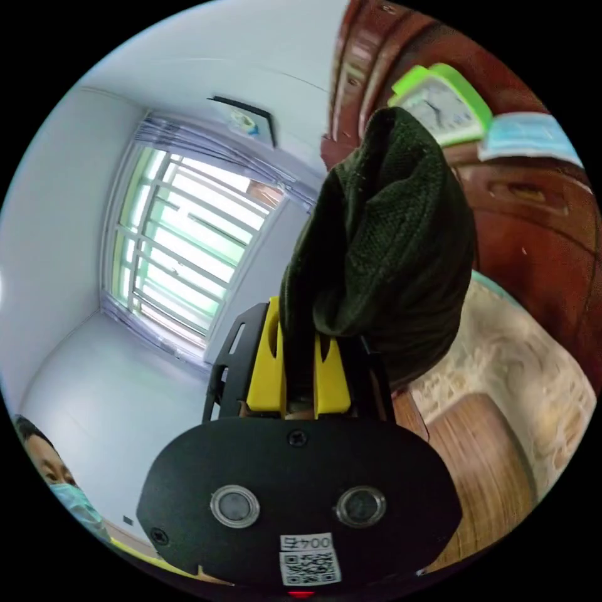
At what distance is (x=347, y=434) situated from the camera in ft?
0.15

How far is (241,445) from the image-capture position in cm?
4.1

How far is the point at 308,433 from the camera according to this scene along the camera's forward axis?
0.149 ft

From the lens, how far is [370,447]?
0.133 feet

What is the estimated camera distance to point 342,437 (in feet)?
0.14

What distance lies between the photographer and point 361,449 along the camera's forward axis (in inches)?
1.59

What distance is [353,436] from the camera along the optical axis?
0.144ft
